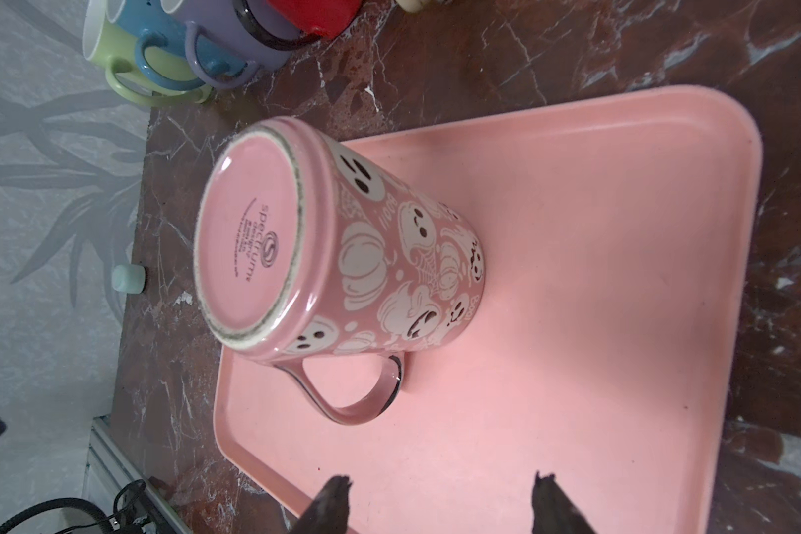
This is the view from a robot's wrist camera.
Were both items moved onto the same ray from the camera without changing their distances, which would be the occluder, the handle near (370, 406) or the pink ghost mug near (337, 266)? -> the pink ghost mug
For the pink tray near (605, 193) to come early in a sideways sweep across the picture, which side should the sweep start on, right or left? -> right
Gust hitting the pink tray near (605, 193) on its outward-facing side: would it move right or left in the photo? -> left
